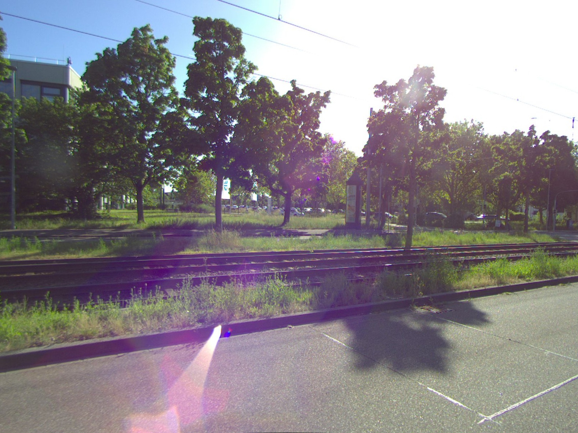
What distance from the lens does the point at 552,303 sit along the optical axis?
251 inches

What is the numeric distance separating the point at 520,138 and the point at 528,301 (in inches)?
950

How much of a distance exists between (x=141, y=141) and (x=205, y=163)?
10782 millimetres

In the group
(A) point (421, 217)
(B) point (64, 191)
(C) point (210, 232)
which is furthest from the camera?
(A) point (421, 217)

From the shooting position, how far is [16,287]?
706 centimetres

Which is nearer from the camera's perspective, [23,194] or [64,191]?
[64,191]

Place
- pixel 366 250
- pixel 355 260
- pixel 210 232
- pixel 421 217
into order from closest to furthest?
pixel 355 260, pixel 210 232, pixel 366 250, pixel 421 217

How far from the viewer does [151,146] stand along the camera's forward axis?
23.0 metres

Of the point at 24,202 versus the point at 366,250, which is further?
the point at 24,202

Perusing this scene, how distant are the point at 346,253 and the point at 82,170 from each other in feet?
62.3

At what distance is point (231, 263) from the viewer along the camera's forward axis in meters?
10.2

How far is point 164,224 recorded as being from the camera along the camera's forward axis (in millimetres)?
24460

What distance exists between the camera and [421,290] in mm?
6648

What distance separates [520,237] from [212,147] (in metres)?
21.1

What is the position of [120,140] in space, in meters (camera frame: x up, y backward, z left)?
(5.19, -25.48, 12.01)

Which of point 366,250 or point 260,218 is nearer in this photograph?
point 366,250

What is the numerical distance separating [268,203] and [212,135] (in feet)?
138

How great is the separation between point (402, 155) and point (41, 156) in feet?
87.2

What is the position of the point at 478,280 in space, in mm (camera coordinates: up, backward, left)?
(-1334, -7659, -4093)

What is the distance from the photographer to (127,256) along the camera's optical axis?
1093 centimetres

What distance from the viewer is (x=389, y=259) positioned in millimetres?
12909

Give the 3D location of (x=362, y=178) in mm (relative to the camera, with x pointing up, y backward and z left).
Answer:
(4167, -40239, -8280)

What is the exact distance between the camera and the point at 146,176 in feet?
87.4
